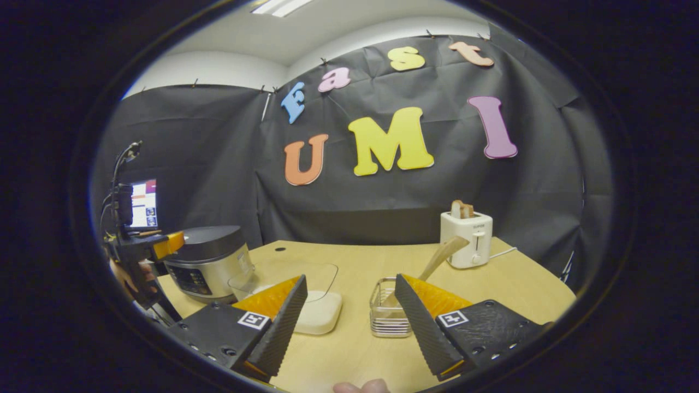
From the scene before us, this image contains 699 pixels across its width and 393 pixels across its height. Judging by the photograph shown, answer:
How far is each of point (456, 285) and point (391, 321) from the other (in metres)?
0.244

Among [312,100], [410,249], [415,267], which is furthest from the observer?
[312,100]

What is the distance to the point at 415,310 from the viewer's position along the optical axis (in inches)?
3.57

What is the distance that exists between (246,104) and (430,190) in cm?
134.1

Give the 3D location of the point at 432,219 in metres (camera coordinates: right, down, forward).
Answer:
(0.344, 0.029, 0.671)

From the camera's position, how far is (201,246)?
0.883 ft

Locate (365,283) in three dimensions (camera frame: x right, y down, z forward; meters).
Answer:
(0.050, 0.223, 0.467)

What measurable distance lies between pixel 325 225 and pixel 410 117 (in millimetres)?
710

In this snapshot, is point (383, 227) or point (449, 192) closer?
point (449, 192)

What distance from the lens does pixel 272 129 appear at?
1.020 m

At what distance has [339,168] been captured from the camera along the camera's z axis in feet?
2.750

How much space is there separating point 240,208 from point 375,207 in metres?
0.879

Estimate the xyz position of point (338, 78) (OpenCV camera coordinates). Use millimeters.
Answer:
(-51, -881, 761)

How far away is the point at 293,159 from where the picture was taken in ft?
3.203

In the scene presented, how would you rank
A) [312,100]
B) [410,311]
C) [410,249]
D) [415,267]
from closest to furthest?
[410,311] < [415,267] < [410,249] < [312,100]

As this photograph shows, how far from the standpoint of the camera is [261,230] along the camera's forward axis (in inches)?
47.43

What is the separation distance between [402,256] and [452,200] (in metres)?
0.314

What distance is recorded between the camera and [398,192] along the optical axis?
0.715 meters

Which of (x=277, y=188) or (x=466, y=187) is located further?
(x=277, y=188)

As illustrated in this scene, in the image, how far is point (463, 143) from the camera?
0.539m

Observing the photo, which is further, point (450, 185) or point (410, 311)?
point (450, 185)

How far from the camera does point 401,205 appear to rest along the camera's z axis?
2.356 ft

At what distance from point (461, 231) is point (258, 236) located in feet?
4.042
